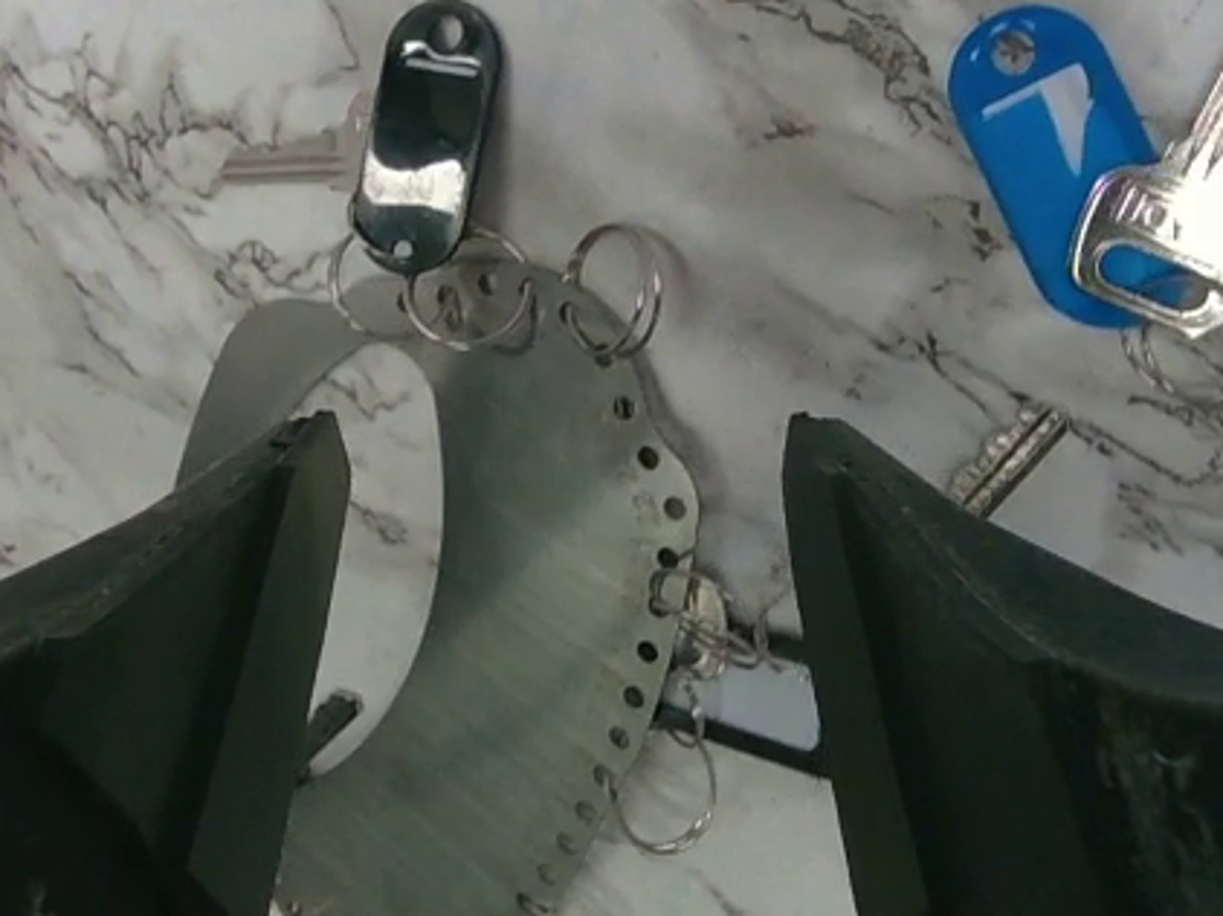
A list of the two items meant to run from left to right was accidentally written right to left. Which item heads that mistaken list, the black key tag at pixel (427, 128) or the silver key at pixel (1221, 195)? the silver key
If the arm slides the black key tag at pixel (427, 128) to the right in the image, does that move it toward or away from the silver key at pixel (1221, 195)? toward
